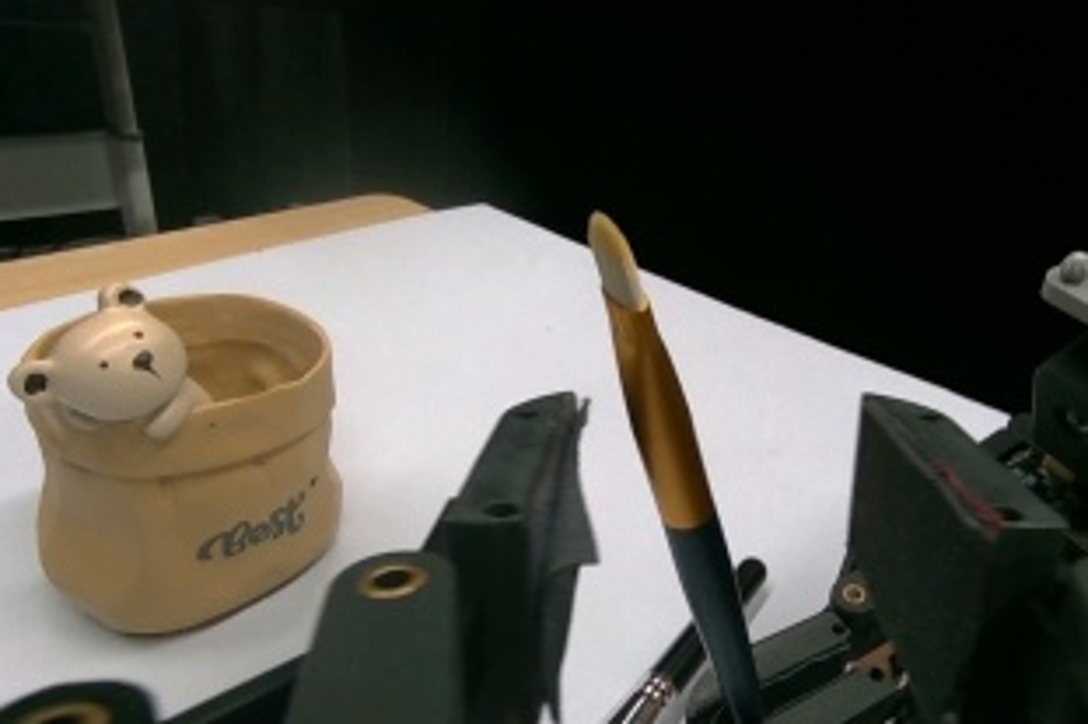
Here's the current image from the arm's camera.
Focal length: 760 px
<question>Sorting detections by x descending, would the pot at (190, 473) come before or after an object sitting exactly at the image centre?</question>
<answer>after</answer>
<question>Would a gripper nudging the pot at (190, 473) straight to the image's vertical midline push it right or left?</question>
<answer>right</answer>
